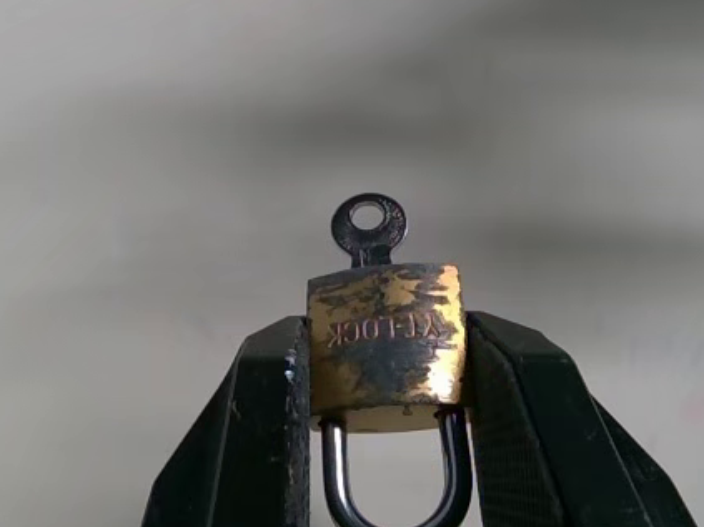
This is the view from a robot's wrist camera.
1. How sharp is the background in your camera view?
Very blurry
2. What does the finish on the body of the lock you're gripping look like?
Patchy gold with dark worn areas
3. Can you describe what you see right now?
I see my dark gripper jaws holding a worn brass padlock with a key in it, against a blurry grey background.
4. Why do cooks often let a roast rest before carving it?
Resting helps the meat keep more of its juices when it's cut.
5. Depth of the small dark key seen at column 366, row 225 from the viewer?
I'd estimate 10.5 cm.
